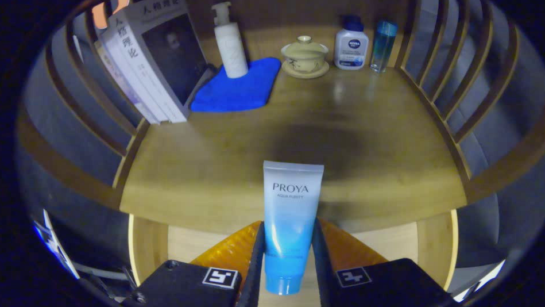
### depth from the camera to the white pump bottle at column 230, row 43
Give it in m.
0.264

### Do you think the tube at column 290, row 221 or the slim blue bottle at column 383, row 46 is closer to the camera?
tube

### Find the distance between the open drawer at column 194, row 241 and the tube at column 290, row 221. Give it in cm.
26.9

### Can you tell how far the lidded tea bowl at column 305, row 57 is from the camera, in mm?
255

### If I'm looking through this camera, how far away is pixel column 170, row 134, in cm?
28.4

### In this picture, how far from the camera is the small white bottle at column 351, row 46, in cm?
25.3

